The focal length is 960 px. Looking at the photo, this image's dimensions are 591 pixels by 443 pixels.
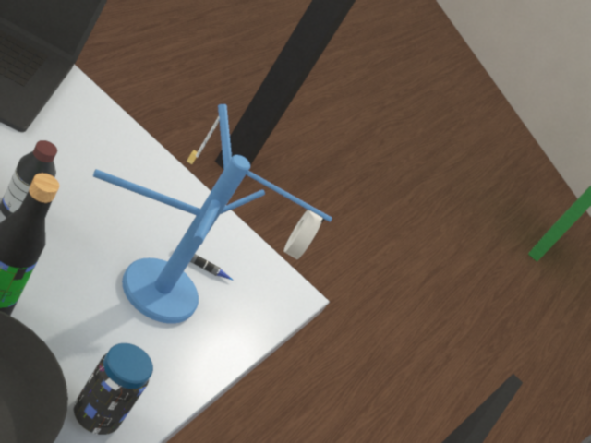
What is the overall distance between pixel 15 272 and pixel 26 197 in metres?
0.10

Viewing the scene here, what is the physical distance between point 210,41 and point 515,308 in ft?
4.83

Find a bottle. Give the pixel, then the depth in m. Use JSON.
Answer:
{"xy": [24, 240], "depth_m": 1.123}

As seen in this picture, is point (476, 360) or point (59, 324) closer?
point (59, 324)

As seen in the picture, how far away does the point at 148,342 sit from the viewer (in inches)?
52.06

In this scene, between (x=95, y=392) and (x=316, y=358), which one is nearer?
(x=95, y=392)

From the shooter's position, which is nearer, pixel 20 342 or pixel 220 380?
pixel 20 342

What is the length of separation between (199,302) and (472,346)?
179.5 centimetres

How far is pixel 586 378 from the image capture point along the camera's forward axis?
127.96 inches

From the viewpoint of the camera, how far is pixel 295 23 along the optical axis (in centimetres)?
403.6

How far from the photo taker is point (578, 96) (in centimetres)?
424.6

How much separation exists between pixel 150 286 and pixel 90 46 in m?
1.97

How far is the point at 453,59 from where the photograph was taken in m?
4.61

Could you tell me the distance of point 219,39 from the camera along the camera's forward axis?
3.63 metres

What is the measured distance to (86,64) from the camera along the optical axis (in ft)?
10.14

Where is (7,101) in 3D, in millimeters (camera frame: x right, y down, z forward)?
(-452, -189, 1513)

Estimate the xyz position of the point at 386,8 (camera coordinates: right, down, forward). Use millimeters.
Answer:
(437, -1023, 4633)

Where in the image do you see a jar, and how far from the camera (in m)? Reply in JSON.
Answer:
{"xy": [113, 389], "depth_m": 1.118}

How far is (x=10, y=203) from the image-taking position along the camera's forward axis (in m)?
1.34
